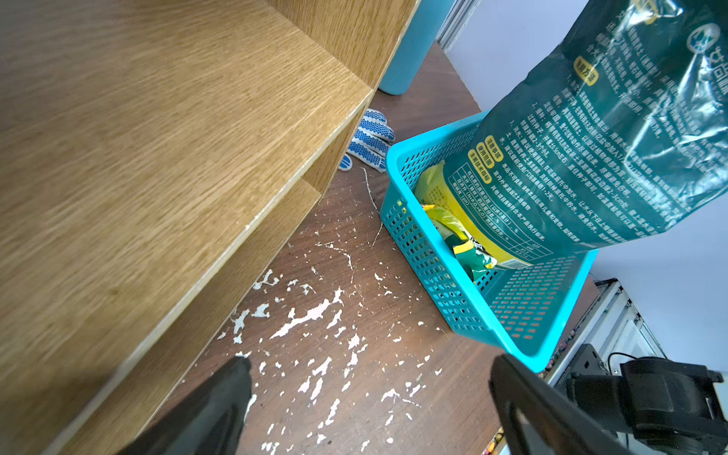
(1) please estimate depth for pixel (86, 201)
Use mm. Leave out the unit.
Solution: 98
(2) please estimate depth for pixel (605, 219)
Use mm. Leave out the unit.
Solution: 253
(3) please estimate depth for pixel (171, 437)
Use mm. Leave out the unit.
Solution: 61
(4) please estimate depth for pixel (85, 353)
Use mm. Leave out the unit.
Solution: 82
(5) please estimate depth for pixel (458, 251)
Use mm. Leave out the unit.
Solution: 250
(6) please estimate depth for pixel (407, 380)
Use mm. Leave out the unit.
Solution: 296
